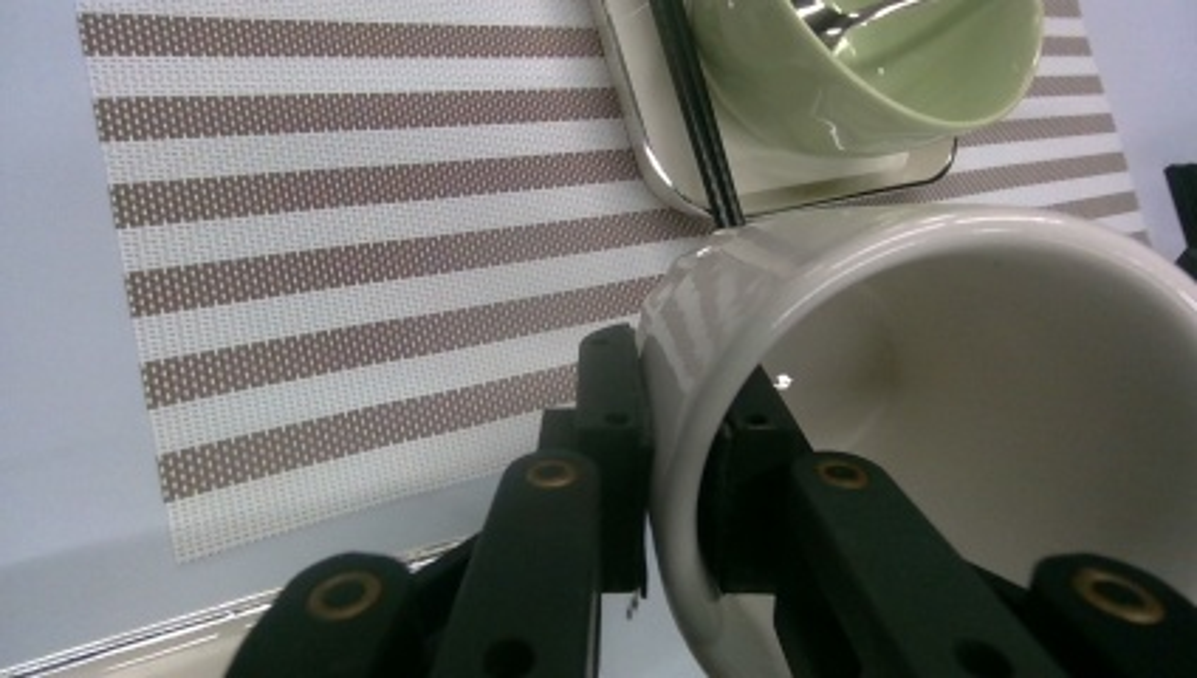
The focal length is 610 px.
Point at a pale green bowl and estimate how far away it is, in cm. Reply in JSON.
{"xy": [930, 72], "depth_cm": 22.8}
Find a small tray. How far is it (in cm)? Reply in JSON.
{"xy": [786, 179], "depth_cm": 23.3}
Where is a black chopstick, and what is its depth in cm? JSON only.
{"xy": [687, 91], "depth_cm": 19.7}
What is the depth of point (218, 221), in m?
0.158
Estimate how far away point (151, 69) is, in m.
0.157
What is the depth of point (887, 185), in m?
0.239
